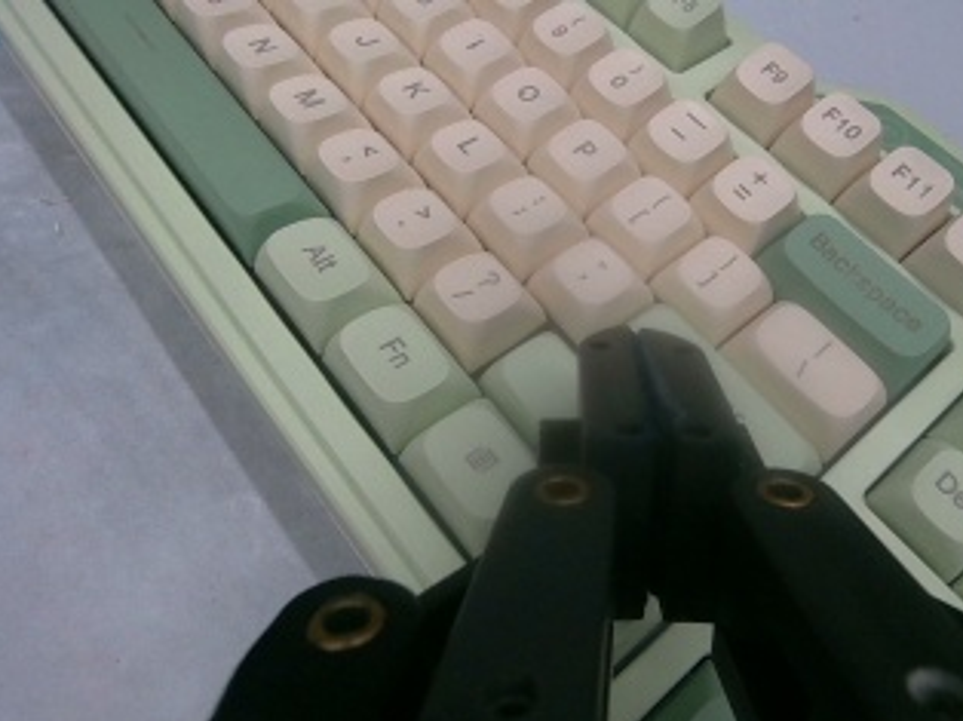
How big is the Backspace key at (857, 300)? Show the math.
Physical size ≈ 3.4 cm
Edges: (786, 238), (927, 362)
Size in pixels = sqrt((927 - 786)^2 + (362 - 238)^2) = 188 px
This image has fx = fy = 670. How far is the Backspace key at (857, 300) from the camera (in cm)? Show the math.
Depth = focal length * physical size / size in pixels = 670 * 3.4 / 188 = 12.1 cm
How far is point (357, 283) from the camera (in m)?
0.115
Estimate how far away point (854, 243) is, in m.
0.127
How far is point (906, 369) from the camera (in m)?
0.120
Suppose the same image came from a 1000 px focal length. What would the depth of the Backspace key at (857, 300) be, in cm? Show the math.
Depth = focal length * physical size / size in pixels = 1000 * 3.4 / 188 = 18.1 cm
